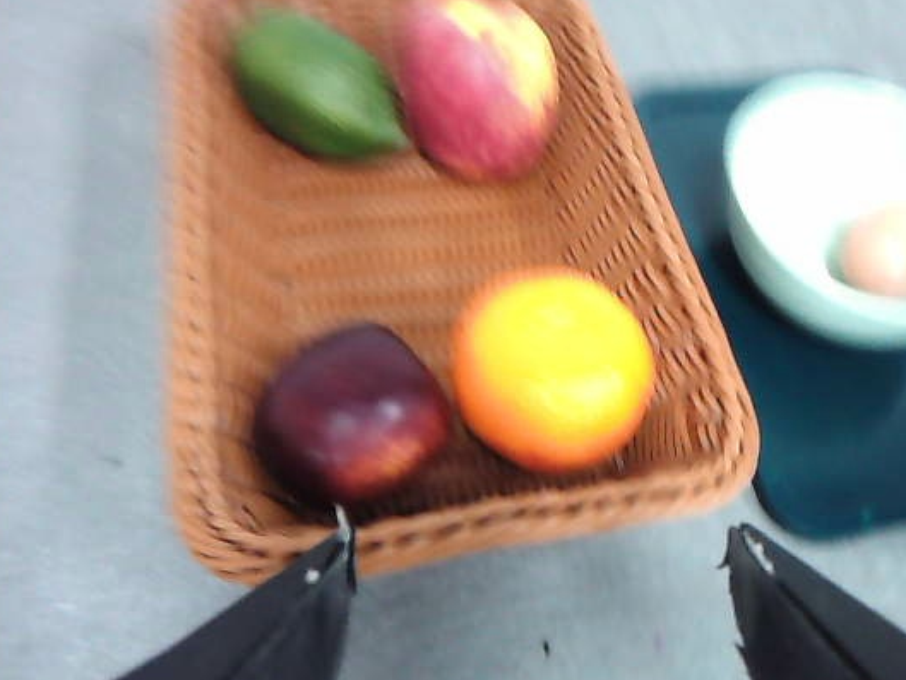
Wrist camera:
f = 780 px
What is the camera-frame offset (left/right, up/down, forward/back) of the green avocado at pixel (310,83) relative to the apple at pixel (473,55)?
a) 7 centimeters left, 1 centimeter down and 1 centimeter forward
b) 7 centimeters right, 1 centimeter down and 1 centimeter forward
a
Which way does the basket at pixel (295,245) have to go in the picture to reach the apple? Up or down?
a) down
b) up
b
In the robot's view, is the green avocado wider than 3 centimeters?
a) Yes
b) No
a
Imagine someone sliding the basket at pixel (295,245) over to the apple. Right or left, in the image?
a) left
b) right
b
